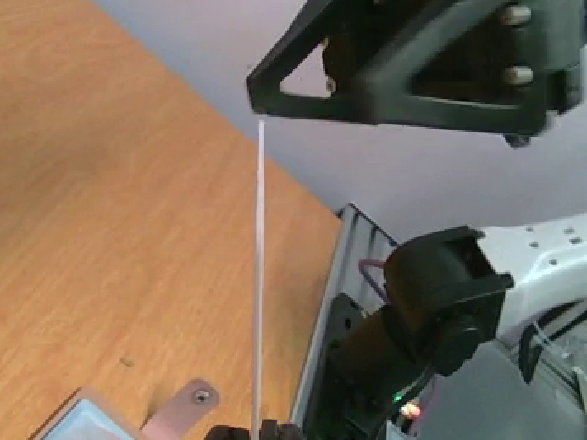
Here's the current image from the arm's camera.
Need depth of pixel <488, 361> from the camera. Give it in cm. Roughly 76.5 cm.
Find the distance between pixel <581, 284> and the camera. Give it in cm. Roughly 46.3 cm.
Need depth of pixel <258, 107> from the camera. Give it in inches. Roughly 10.1 in.
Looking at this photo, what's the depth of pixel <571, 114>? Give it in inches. Roughly 28.9 in.
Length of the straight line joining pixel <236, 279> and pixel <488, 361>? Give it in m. Roughly 0.376 m.
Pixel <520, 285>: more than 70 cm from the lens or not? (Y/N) N.
